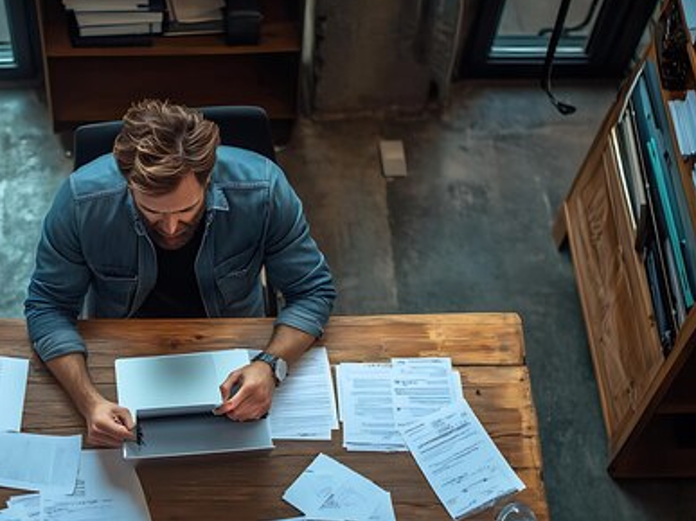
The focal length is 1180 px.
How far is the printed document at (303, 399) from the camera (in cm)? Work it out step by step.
Edges: (317, 346), (317, 441)
Actual size ~ 20.6 cm
Size in the image = 441 - 346 = 95 px
Depth = focal length * actual size / size in the image = 1180 * 20.6 / 95 = 255.9 cm
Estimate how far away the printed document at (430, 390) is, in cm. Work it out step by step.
Edges: (403, 358), (403, 431)
Actual size ~ 16.0 cm
Size in the image = 431 - 358 = 73 px
Depth = focal length * actual size / size in the image = 1180 * 16.0 / 73 = 258.6 cm
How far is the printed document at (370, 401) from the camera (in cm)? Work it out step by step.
Edges: (364, 362), (374, 451)
Actual size ~ 19.3 cm
Size in the image = sqrt((374 - 364)**2 + (451 - 362)**2) = 90 px
Depth = focal length * actual size / size in the image = 1180 * 19.3 / 90 = 253.0 cm
